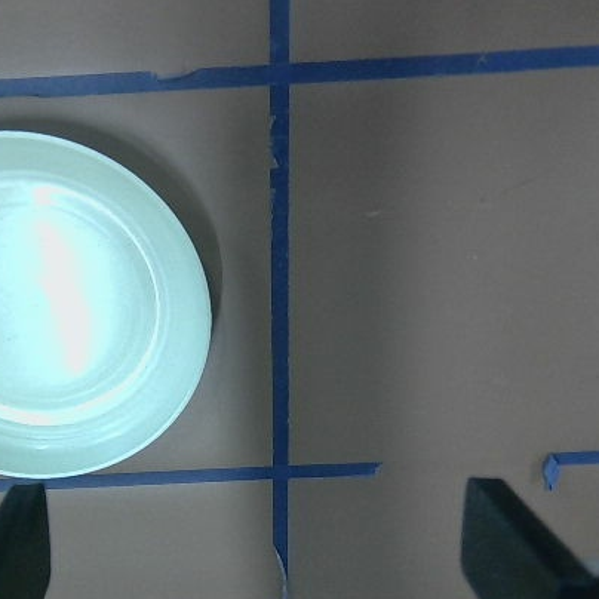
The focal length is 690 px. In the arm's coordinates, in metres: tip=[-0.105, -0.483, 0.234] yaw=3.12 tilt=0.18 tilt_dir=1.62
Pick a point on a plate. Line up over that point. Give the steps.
Plate: at (22, 294)
Where the gripper would land: (228, 239)
Error right in the picture ≈ -0.114 m
Error up in the picture ≈ -0.027 m
Picture right, in the arm's axes = (cos(yaw), sin(yaw)) = (cos(3.12), sin(3.12)) = (-1.000, 0.022)
Picture up, in the arm's axes = (-sin(yaw), cos(yaw)) = (-0.022, -1.000)
Move = error right * picture right + error up * picture up = -0.114 * (-1.000, 0.022) + (-0.027) * (-0.022, -1.000) = (0.115, 0.024) m
Target = tip + move = (-0.105, -0.483) + (0.115, 0.024) = (0.010, -0.459) m
Distance to move = sqrt(0.115^2 + 0.024^2) = 0.117 m
Already lined up (within 0.02 m)? 0.117 >= 0.02, so no
